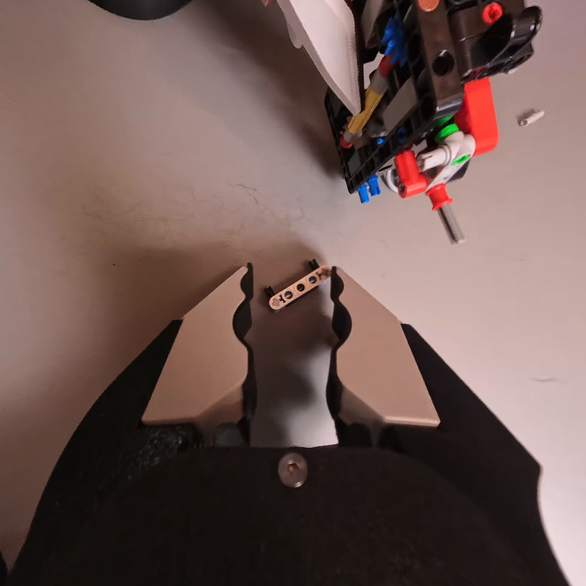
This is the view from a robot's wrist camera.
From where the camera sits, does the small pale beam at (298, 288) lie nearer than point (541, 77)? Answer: Yep.
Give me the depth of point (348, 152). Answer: Estimated at 14.6 cm.
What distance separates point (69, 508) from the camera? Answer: That's 4.8 cm.
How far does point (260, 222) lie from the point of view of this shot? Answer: The depth is 16.9 cm.
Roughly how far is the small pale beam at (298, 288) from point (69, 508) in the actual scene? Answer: 12.3 cm
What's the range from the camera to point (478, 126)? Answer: That's 8.0 cm.
